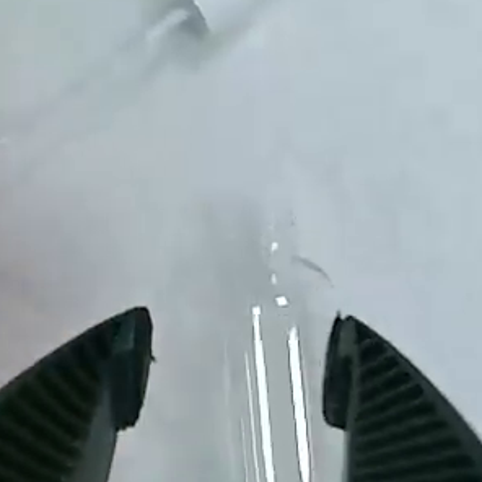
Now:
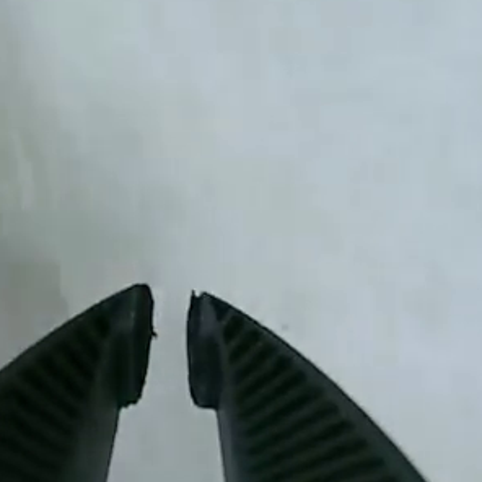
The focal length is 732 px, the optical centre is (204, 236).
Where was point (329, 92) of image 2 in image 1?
[480, 356]
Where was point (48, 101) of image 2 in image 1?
hidden
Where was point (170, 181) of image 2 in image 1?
hidden
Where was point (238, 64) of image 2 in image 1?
[427, 338]
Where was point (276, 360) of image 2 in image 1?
on the gripper
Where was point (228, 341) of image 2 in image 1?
on the gripper
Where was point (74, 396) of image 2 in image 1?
on the gripper
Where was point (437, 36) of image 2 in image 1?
out of view
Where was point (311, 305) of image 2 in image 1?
out of view
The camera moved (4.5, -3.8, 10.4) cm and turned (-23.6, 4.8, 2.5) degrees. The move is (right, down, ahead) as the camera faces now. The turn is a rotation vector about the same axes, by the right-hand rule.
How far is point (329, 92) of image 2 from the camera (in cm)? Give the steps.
In image 1: (480, 356)
Lens distortion: small
Without the rotation = (480, 356) rotated by (23.6, -4.8, -2.5) degrees = (415, 39)
Shift in x = 415 − 329 = 86 px
Pixels from centre = 415 − 204 = 211 px
Depth = (focal length × move right − pixels from centre × move ahead) ÷ shift = (732 × 4.5 − 211 × 10.4) ÷ 86 = (3294 − 2194.4) ÷ 86 = 1099.6 ÷ 86 = 12.8 cm
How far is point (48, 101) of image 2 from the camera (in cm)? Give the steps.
In image 1: hidden, so can't triangulate
Depth ≈ 13.5 cm
